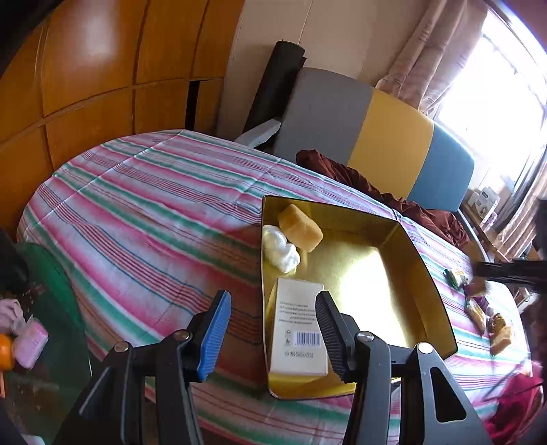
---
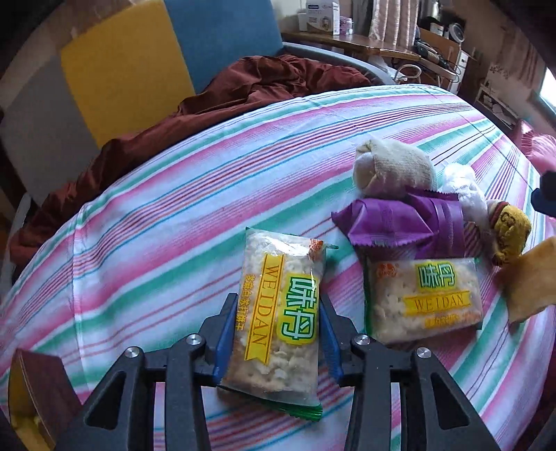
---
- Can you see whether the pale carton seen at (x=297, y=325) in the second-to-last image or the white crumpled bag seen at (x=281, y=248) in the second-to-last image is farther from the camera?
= white crumpled bag
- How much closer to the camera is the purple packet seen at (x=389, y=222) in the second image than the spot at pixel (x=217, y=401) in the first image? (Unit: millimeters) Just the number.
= 46
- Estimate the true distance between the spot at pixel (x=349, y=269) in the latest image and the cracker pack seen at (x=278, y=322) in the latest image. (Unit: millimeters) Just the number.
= 64
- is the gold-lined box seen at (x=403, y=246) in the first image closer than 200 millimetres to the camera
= no
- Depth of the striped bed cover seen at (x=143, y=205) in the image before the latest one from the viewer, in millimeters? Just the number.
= 315
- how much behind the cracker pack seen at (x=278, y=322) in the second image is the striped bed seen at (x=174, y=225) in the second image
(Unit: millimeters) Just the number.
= 60
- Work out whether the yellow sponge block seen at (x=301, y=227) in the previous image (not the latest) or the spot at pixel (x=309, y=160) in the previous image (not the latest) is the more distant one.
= spot at pixel (x=309, y=160) in the previous image (not the latest)
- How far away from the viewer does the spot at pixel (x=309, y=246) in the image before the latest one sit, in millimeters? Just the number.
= 304
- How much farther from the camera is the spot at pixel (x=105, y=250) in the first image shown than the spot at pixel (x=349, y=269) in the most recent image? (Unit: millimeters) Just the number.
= 97
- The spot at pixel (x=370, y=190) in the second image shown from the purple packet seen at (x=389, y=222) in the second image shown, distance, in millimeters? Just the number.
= 45
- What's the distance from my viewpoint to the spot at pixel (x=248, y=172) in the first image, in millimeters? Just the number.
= 466
